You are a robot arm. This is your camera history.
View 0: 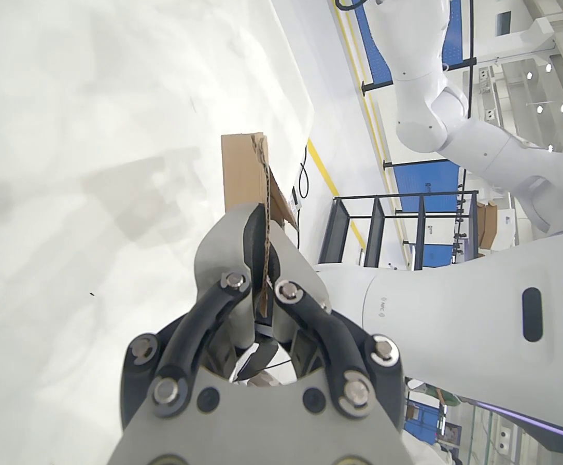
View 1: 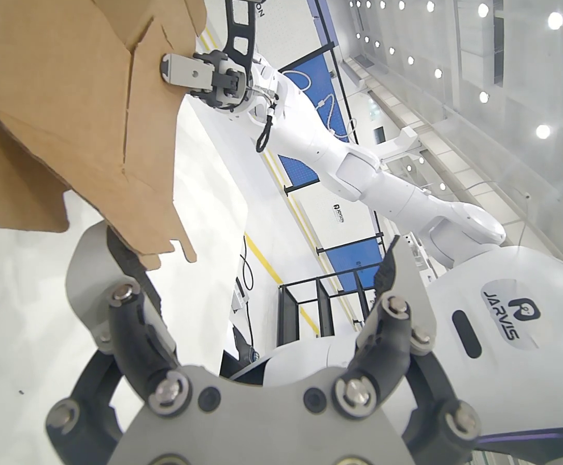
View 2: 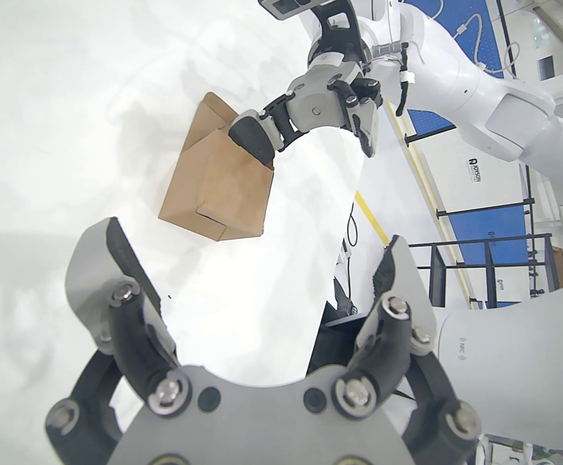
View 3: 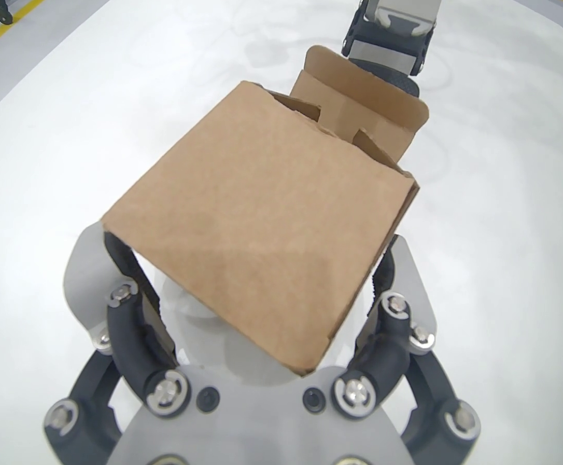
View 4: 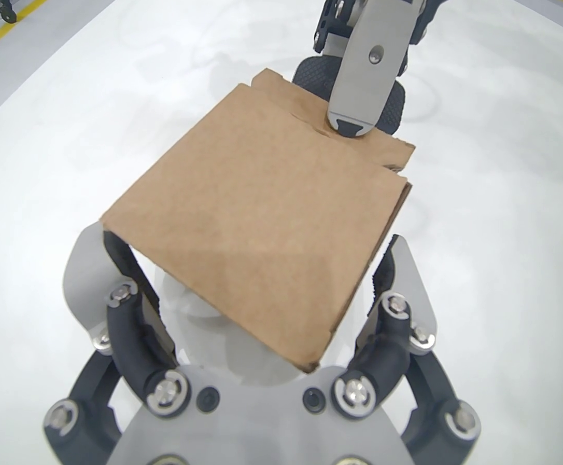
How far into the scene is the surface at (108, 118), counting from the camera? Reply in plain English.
The depth is 18.1 cm.

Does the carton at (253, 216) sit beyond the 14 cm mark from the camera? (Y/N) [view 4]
N

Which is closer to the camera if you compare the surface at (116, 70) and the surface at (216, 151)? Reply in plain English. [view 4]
The surface at (216, 151), I think.

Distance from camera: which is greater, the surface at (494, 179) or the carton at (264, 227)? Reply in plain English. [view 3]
The surface at (494, 179), by depth.

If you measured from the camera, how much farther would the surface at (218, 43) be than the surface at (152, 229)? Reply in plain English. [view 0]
7.4 cm farther.

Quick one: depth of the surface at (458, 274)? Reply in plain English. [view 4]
About 17.8 cm.

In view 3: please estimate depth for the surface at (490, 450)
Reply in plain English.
It's 14.0 cm away.

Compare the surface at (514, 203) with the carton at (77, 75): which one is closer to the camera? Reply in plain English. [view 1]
The closer one is the carton at (77, 75).

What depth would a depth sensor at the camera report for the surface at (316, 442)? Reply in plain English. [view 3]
Somewhere near 5.2 cm.

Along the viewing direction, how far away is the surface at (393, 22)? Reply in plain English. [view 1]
The surface at (393, 22) sits about 491.1 cm away.

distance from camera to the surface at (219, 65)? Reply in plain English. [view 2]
33.5 cm from the camera.

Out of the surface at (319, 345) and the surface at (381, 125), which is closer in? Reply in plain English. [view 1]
That would be the surface at (319, 345).

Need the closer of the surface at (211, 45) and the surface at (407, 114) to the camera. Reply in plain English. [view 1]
Closer: the surface at (211, 45)

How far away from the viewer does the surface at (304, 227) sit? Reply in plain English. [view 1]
I'd say 399.8 cm.

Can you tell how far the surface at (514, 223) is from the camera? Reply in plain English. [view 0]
The depth is 165.5 cm.

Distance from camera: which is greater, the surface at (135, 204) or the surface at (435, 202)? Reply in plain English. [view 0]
The surface at (435, 202) is deeper.

